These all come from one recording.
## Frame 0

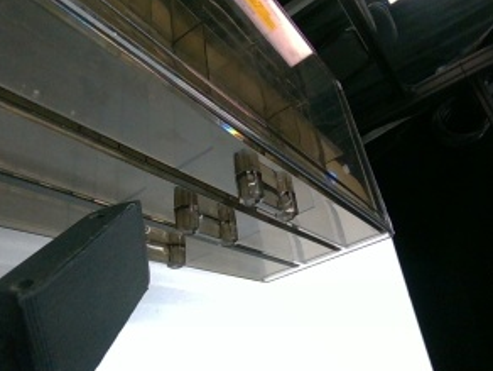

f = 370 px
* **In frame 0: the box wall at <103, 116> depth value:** 109 mm
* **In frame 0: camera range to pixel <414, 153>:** 1456 mm
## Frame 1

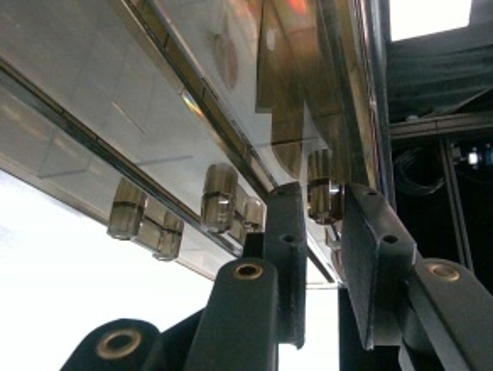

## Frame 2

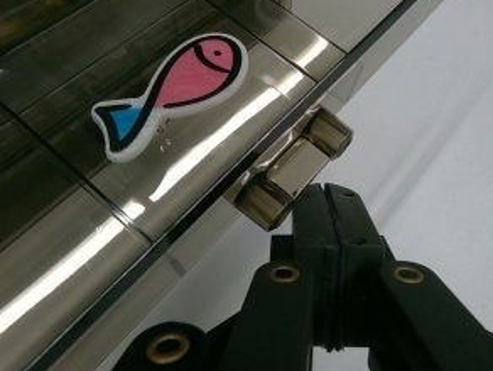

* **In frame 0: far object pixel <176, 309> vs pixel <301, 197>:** Pixel <176, 309>
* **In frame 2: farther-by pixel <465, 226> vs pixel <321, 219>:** 77 mm
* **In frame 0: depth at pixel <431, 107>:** 1392 mm
